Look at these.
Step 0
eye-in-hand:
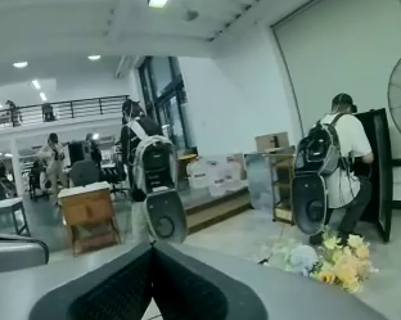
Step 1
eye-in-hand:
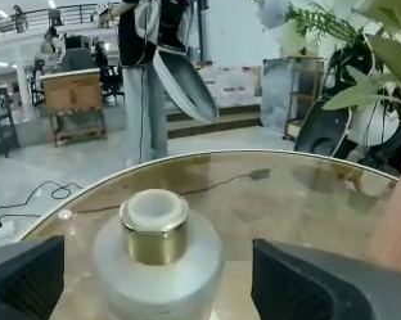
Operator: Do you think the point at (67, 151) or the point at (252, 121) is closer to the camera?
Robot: The point at (67, 151) is closer.
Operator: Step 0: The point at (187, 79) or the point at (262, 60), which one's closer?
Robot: The point at (262, 60) is closest.
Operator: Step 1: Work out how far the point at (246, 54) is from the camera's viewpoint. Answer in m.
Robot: Its depth is about 2.98 m.
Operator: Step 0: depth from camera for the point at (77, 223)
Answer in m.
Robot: About 1.79 m from the camera.
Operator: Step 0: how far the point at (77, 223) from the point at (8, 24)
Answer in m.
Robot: My estimate is 2.50 m.
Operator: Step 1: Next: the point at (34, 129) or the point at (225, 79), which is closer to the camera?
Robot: The point at (34, 129), by the look of it.
